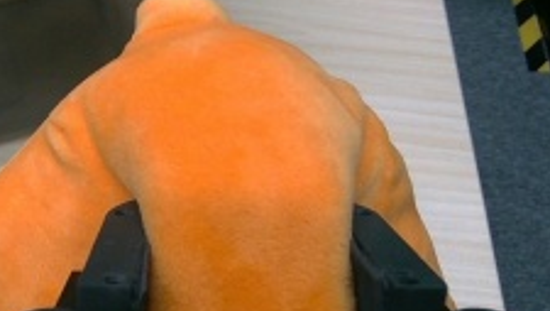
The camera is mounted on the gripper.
What's the z-distance of the point at (20, 55) from the camera?
8.9 in
Can you tell me which is farther away, the point at (548, 175) or the point at (213, 270)?
The point at (548, 175)
Say which is nearer to the lens: the point at (453, 118) or the point at (147, 104).
The point at (147, 104)
In terms of distance from the camera, does the point at (404, 145) exceed the point at (84, 170)?
Yes
I want to know how far the point at (404, 145) is from the point at (20, 55).
7.4 in
How long would a straight line from the point at (453, 118) to the point at (84, 170) be?
9.1 in
